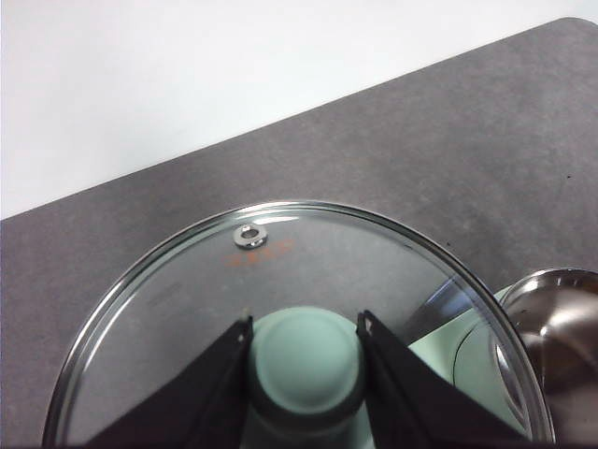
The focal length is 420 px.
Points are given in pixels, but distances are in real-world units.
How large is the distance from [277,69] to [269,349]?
520 mm

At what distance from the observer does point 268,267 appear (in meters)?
0.16

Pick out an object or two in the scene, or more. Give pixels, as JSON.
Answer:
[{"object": "glass lid", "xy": [308, 271]}]

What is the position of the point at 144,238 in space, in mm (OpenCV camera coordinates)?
(-192, 16, 505)

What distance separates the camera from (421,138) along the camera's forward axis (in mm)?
623

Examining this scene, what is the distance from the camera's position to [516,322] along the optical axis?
0.35 metres

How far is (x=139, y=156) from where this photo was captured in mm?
553

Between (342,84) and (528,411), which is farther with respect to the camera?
(342,84)

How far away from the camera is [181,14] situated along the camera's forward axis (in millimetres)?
450

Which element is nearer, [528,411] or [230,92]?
[528,411]

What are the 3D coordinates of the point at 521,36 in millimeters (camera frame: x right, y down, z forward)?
(398, -347, 788)

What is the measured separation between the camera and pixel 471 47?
754 mm

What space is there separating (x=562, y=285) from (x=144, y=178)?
1.582ft

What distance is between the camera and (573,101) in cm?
68.8

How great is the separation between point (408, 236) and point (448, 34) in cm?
64.2

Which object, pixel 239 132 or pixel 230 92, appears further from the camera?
pixel 239 132

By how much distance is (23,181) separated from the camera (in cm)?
49.3

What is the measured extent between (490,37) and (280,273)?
77.1 cm
